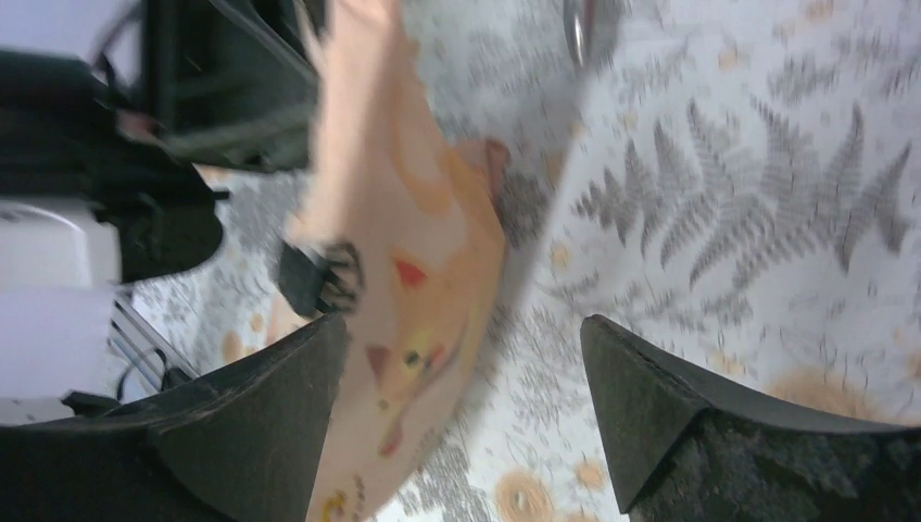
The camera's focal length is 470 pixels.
Is the bag at pixel (394, 222) located at the right of the gripper, in this picture? Answer in JSON.
Answer: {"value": false}
Please estimate how far the bag at pixel (394, 222) lies ahead of the gripper tips along its pointing axis. Answer in meters. Answer in JSON.
Answer: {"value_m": 0.042}
